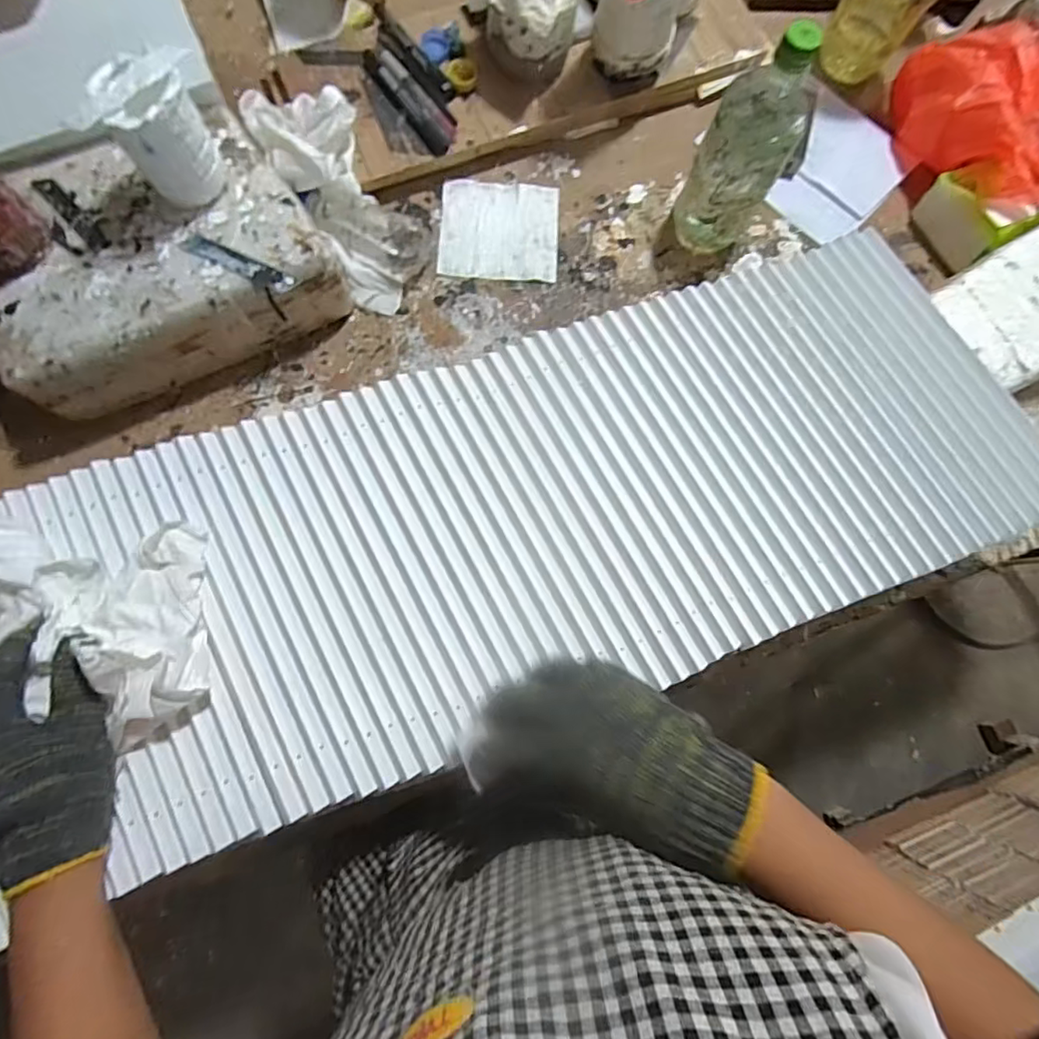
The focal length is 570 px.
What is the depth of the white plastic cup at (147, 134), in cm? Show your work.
Opposite edges: (128, 53), (182, 210)
True size ~ 13.1 cm
Size in pixels = sqrt((182 - 128)**2 + (210 - 53)**2) = 166 px
Distance from the camera = focal length * true size / size in pixels = 570 * 13.1 / 166 = 45.0 cm
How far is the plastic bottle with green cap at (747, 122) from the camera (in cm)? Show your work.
Opposite edges: (813, 20), (701, 255)
True size ~ 25.3 cm
Size in pixels = sqrt((813 - 701)**2 + (255 - 20)**2) = 260 px
Distance from the camera = focal length * true size / size in pixels = 570 * 25.3 / 260 = 55.5 cm
